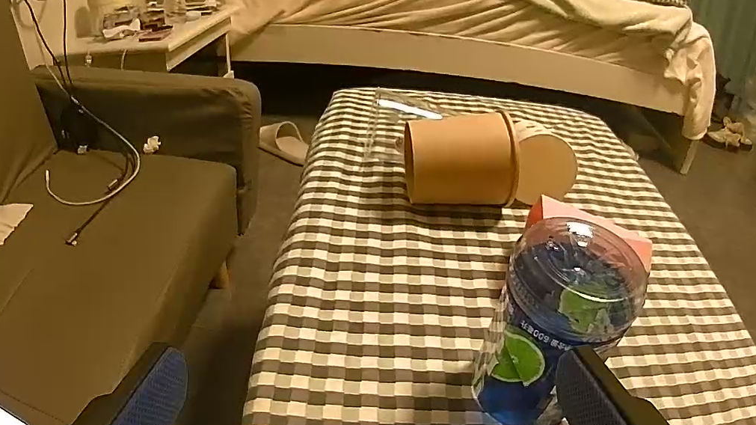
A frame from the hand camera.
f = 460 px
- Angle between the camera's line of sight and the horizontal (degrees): 36 deg
